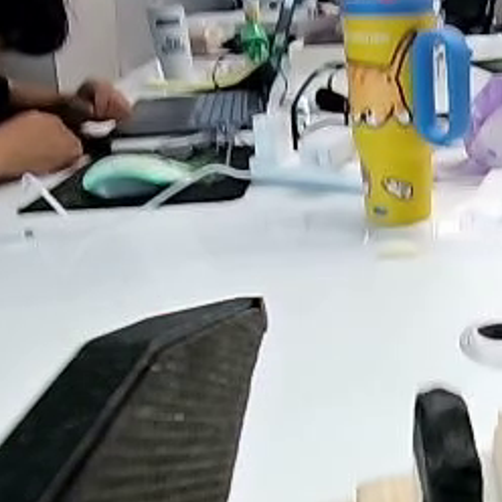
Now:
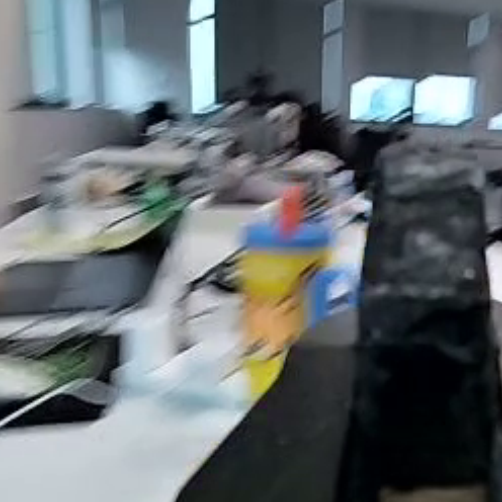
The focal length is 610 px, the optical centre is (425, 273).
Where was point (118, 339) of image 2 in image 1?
[243, 145]
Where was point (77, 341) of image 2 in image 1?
[209, 148]
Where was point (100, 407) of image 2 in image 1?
[243, 183]
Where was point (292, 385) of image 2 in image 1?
on the gripper
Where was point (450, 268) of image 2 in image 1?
moved
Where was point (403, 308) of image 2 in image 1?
moved
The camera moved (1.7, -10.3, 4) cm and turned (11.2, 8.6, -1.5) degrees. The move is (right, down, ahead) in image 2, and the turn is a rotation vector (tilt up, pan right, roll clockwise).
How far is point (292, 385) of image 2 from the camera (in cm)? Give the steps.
Same point in image 1: it moves with the camera, so can't triangulate
Depth by eye ≈ 7.3 cm
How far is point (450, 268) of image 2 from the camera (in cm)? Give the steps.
Same point in image 1: it moved, so can't triangulate
Depth by eye ≈ 6.8 cm
